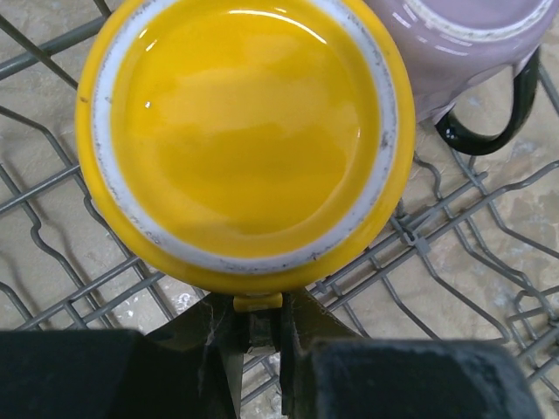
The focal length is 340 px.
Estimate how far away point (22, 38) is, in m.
0.111
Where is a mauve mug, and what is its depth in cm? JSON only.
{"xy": [455, 44], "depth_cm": 11.5}
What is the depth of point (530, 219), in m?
0.227
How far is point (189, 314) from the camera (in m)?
0.088
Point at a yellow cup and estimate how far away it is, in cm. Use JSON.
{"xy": [247, 126], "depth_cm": 7.9}
